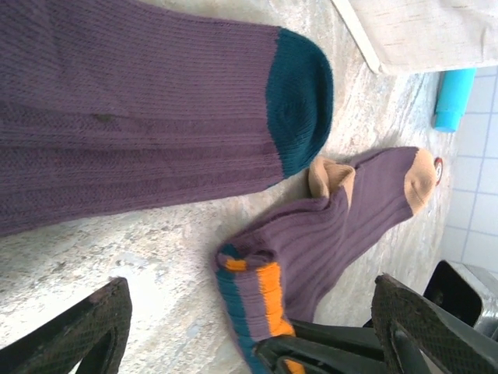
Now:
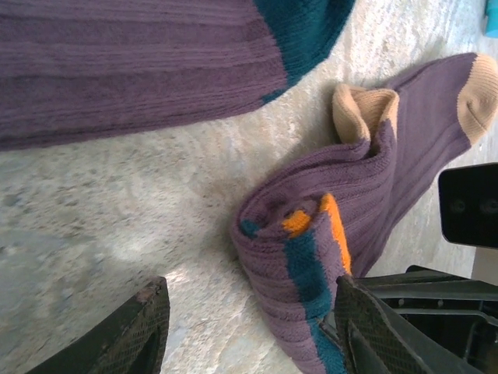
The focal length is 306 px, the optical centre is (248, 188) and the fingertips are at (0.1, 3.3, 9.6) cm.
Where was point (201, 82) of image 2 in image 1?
[235, 178]
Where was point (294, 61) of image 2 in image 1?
[288, 167]
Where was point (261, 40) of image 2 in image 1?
[271, 155]
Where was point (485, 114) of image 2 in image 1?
[423, 192]
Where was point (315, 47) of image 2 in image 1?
[302, 161]
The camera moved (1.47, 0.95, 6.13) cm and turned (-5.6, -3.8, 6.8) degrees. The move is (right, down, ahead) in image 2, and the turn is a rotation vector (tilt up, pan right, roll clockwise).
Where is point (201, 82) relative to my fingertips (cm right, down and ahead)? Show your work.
Match in image 1: (235, 178)
Lens distortion: small
With the camera's turn undone = (235, 178) rotated by (5.6, 3.8, -6.8) degrees = (252, 148)
Parallax in y = 148 - 82 = 66 px
Pixels from centre = 148 - 188 = -40 px
Depth = (focal length × move down - pixels from centre × move ahead) / parallax = (306 × 0.95 - (-40) × 6.13) / 66 = (290.7 - (-245.2)) / 66 = 535.9 / 66 = 8.1 cm
Right of the camera = (x - centre x) × depth / focal length = (201 - 248) × 8.1 / 306 = -1.2 cm
Down from the camera = (y - centre y) × depth / focal length = (82 - 188) × 8.1 / 306 = -2.8 cm
Offset = (right, down, depth) - fingertips = (-1.2, -2.8, 8.1) - (0.1, 3.3, 9.6) = (-1.3, -6.1, -1.5) cm
Between the fingers? no
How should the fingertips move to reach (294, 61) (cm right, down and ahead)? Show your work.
Match in image 1: (288, 167)
Lens distortion: small
With the camera's turn undone = (288, 167) rotated by (5.6, 3.8, -6.8) degrees = (305, 130)
Parallax in y = 130 - 61 = 69 px
Pixels from centre = 130 - 188 = -58 px
Depth = (focal length × move down - pixels from centre × move ahead) / parallax = (306 × 0.95 - (-58) × 6.13) / 69 = (290.7 - (-355.54)) / 69 = 646.24 / 69 = 9.4 cm
Right of the camera = (x - centre x) × depth / focal length = (294 - 248) × 9.4 / 306 = 1.4 cm
Down from the camera = (y - centre y) × depth / focal length = (61 - 188) × 9.4 / 306 = -3.9 cm
Offset = (right, down, depth) - fingertips = (1.4, -3.9, 9.4) - (0.1, 3.3, 9.6) = (1.3, -7.2, -0.2) cm
Between the fingers? no
